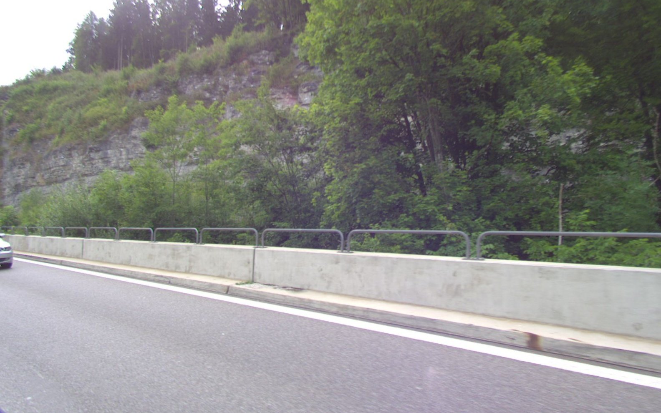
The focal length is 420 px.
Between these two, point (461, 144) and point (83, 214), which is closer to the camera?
point (461, 144)

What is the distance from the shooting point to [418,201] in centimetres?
1385

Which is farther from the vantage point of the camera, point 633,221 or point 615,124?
point 615,124

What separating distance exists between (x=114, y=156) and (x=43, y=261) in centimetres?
3995

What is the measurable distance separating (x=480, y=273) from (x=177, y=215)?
1153 inches

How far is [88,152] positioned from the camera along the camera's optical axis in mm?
51450

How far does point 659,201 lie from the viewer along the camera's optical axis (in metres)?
12.4

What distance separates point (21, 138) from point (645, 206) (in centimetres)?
7160

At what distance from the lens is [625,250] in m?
10.3

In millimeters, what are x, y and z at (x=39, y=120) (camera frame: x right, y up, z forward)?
(-44120, 12607, 62906)

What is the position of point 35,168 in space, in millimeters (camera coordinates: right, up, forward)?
(-39705, 4939, 55764)

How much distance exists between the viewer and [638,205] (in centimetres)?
1231

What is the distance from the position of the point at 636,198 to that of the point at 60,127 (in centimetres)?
6770

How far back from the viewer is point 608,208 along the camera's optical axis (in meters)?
12.9

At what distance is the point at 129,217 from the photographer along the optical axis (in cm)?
2638

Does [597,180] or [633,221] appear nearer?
[633,221]

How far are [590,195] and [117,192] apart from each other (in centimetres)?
2873

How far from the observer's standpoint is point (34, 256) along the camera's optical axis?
17.1 metres

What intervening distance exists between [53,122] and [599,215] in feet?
225

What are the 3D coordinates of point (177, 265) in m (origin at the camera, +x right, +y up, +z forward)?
(-3.99, -1.50, 10.81)

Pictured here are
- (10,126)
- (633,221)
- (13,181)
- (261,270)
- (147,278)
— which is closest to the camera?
(261,270)

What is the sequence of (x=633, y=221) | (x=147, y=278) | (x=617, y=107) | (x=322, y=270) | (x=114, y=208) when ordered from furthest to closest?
(x=114, y=208), (x=617, y=107), (x=633, y=221), (x=147, y=278), (x=322, y=270)

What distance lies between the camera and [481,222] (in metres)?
12.1
